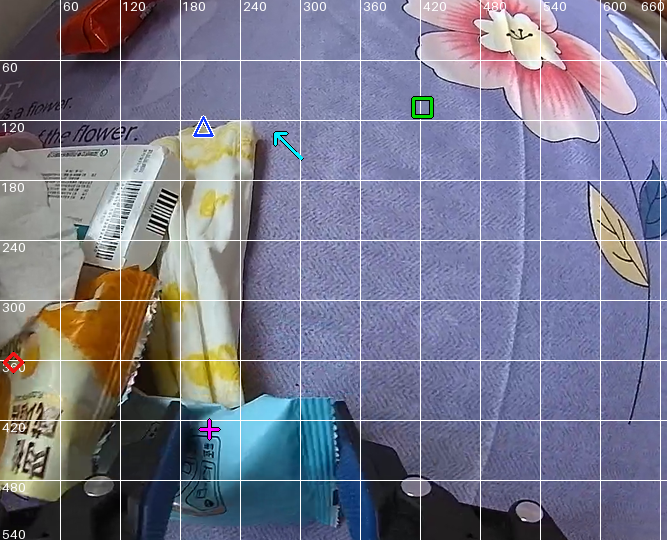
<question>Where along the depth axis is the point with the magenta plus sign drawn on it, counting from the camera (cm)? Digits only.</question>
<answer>10.1</answer>
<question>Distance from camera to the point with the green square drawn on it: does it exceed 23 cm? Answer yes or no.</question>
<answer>no</answer>
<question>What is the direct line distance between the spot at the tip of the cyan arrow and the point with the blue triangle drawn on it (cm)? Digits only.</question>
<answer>3.9</answer>
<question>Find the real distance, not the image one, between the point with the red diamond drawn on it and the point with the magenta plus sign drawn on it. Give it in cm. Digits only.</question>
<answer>7.9</answer>
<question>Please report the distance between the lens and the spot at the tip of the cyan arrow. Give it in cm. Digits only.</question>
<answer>18.3</answer>
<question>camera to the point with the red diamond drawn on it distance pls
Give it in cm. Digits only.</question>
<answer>10.2</answer>
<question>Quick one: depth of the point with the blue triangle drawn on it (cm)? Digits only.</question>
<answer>18.7</answer>
